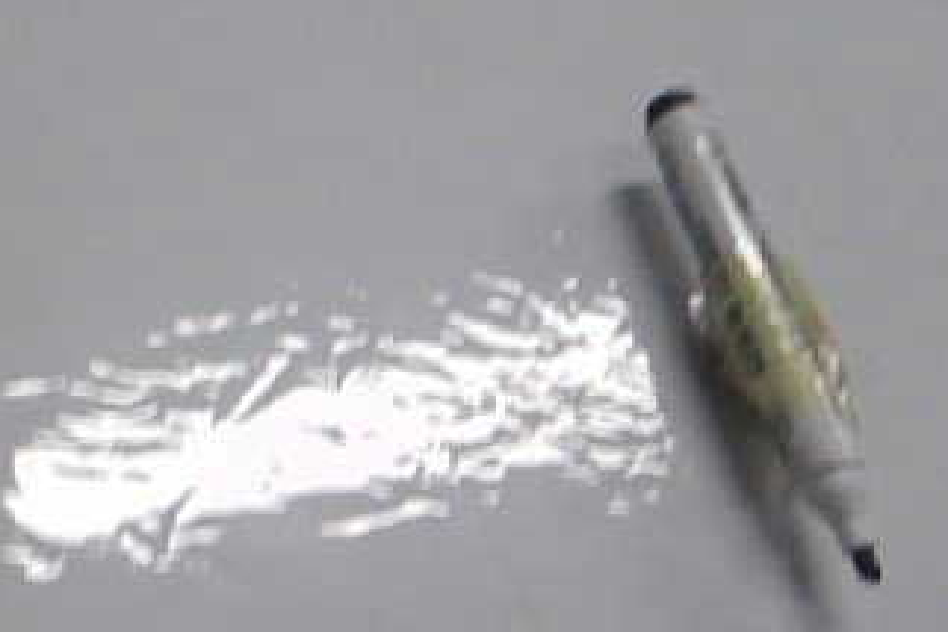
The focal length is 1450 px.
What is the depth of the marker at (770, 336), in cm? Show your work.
True span ≈ 2.6 cm
Endpoints: (719, 362), (820, 312)
Apparent span = √((820 − 719)² + (362 − 312)²) = 113 px
Distance = focal length × true span / apparent span = 1450 × 2.6 / 113 = 33.4 cm
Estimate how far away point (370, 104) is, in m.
0.359
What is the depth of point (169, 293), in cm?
32.6
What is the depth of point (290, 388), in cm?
32.1
